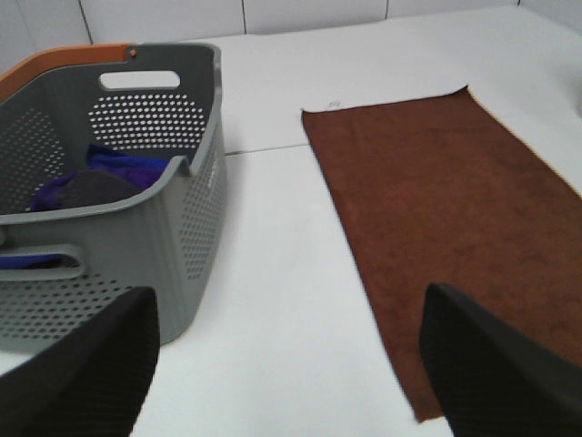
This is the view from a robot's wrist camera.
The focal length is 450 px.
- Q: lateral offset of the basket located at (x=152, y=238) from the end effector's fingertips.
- 11.0 centimetres to the left, approximately.
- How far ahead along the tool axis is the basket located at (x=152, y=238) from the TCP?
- About 23.7 centimetres along the axis.
